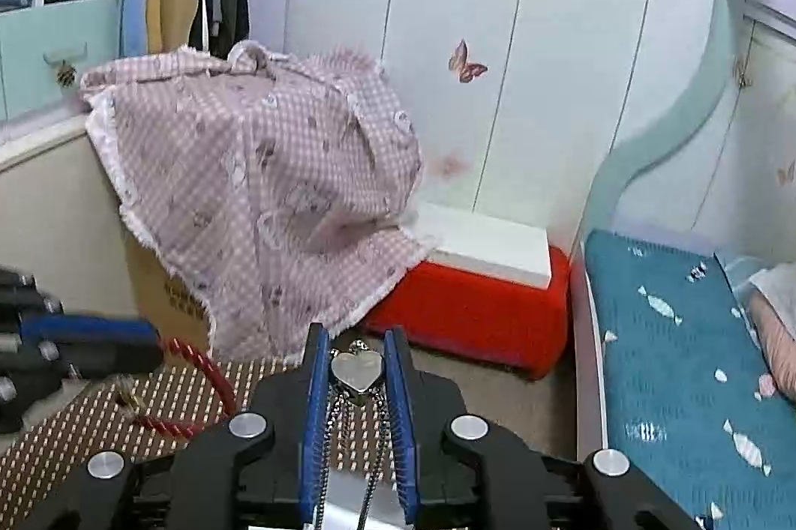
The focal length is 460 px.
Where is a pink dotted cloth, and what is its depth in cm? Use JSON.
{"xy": [269, 173], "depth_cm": 91.6}
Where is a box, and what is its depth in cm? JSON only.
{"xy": [165, 298], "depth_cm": 116.9}
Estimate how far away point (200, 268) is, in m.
1.00
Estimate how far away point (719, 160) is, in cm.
116.2
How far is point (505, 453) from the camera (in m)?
0.07
